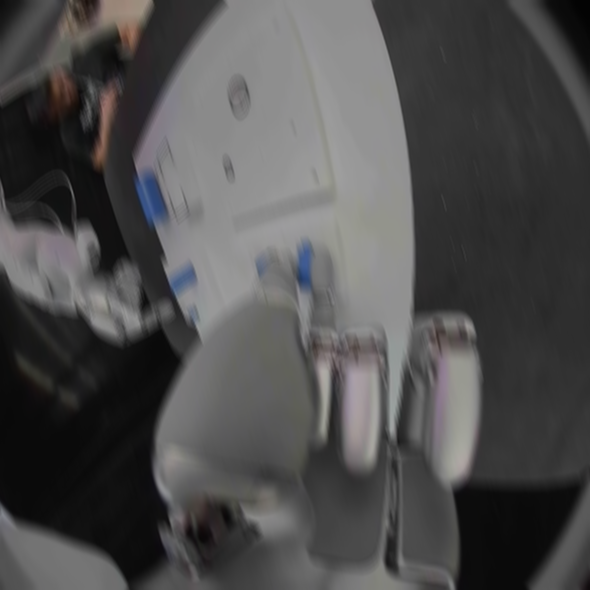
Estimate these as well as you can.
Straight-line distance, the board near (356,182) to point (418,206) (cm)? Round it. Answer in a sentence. Measured in 3D, the distance from the board near (356,182) to point (418,206) is 4 centimetres.
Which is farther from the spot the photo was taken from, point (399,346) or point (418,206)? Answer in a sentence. As for point (399,346) and point (418,206), the farther away is point (399,346).
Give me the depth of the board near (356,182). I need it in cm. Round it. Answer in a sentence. Along the camera's viewing axis, the board near (356,182) is 12 centimetres out.
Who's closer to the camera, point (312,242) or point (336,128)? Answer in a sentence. Of point (312,242) and point (336,128), the lower depth value goes to point (336,128).
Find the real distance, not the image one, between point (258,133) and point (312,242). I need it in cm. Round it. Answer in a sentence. The actual distance between point (258,133) and point (312,242) is close to 8 centimetres.
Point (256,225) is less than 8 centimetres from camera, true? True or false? False.
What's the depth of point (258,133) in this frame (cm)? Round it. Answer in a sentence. Point (258,133) sits 13 centimetres from the camera.
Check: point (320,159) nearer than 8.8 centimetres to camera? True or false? False.
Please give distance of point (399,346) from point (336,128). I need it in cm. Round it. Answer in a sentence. The actual distance between point (399,346) and point (336,128) is close to 14 centimetres.
